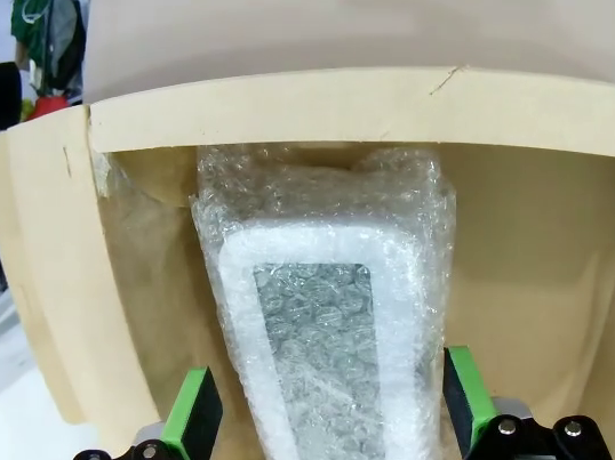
* **the flat wrapped clock at <332, 347> distance to camera:** 5.6 inches.
* **the surface at <263, 440> range from camera:** 6.8 inches.
* **the surface at <232, 224> distance from lens:** 5.3 inches.
* **3D distance between the flat wrapped clock at <332, 347> and the surface at <126, 355>:** 3.0 inches.
* **the surface at <274, 355> depth value:** 5.9 inches.
* **the surface at <326, 58> or the surface at <126, 355> nearer camera:** The surface at <126, 355>.
* **distance from camera to the surface at <322, 335>:** 5.5 inches.
